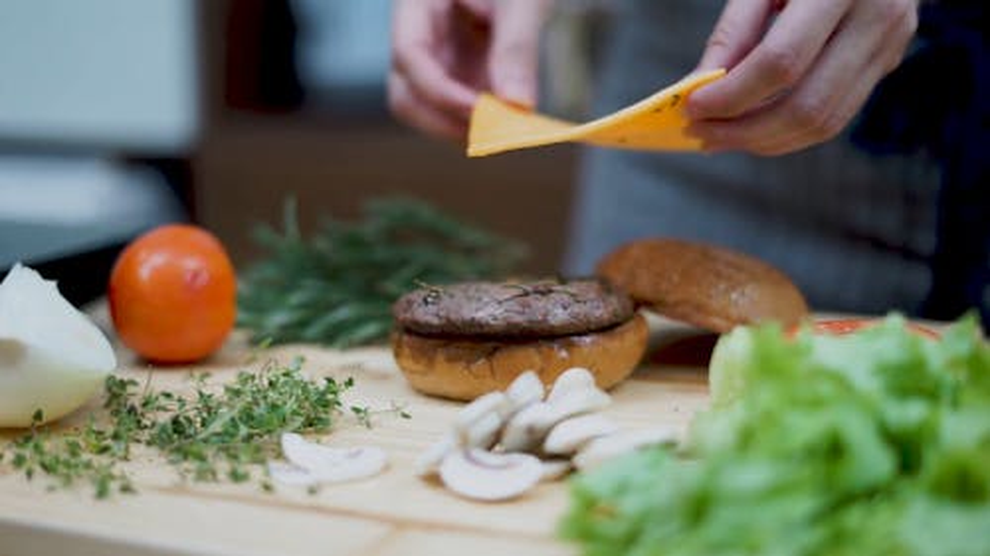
the slice of yellow cheese longest visible dimension: 114 millimetres
the bottom bun located at column 515, row 359 longest visible dimension: 101 millimetres
the top bun located at column 703, row 283 longest visible dimension: 94 millimetres
the grilled burger patty longest visible dimension: 99 millimetres
camera depth of the top bun located at column 703, row 283: 812 millimetres
the grilled burger patty distance from viewpoint: 751 millimetres
larger camera distance the green herb bunch located at column 361, row 272 or the bottom bun located at column 515, row 359: The green herb bunch
